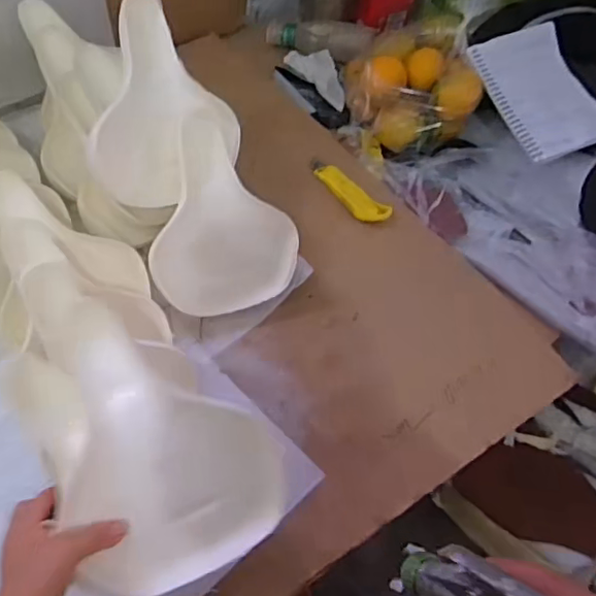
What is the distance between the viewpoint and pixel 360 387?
0.744 m

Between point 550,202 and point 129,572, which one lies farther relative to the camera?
point 550,202

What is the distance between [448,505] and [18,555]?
3.917 ft

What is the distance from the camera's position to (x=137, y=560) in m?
0.463

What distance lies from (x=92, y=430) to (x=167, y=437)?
65 mm

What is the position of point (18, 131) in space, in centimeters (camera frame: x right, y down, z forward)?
(-49.4, -29.2, 94.4)

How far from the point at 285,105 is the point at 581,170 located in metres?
0.461

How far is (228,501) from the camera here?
49.1 cm

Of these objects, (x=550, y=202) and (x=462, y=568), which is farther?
(x=550, y=202)

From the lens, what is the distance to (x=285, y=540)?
660 mm

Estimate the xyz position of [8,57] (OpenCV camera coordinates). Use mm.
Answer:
(-464, -384, 859)

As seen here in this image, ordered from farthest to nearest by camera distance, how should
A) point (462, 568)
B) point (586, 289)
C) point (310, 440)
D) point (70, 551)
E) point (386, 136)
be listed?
point (386, 136) → point (586, 289) → point (310, 440) → point (70, 551) → point (462, 568)

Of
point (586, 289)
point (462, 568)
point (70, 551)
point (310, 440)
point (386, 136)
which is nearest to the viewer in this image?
point (462, 568)

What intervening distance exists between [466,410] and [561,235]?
0.339m

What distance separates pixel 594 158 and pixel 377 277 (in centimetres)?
39.3

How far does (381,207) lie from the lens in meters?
0.893

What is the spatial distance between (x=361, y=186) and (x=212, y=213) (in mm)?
297

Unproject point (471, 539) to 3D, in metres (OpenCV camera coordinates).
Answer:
(0.379, 0.555, 1.393)

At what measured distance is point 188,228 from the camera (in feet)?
2.393

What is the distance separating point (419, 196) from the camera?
95.4 cm

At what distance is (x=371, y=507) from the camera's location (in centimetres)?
68.0

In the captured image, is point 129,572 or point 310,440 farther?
point 310,440

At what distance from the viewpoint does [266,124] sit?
3.169ft
